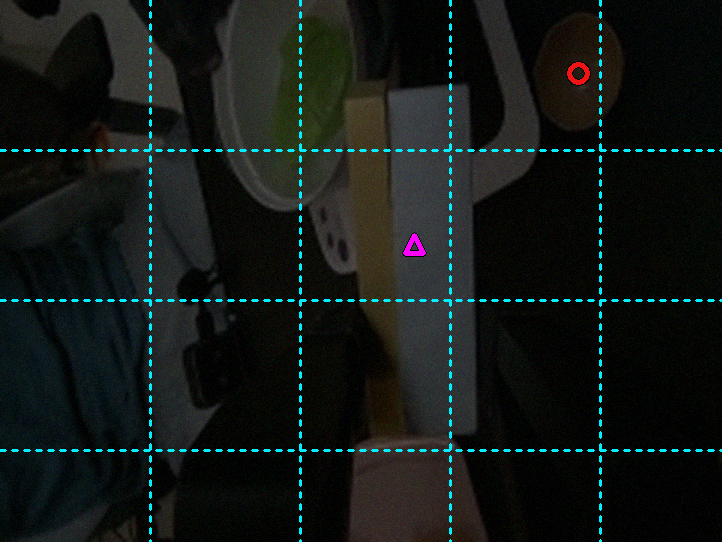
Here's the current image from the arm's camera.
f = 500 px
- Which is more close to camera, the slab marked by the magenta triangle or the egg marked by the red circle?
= slab
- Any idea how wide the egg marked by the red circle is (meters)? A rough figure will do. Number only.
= 0.04
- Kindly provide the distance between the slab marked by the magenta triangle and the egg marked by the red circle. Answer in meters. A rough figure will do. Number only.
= 0.18
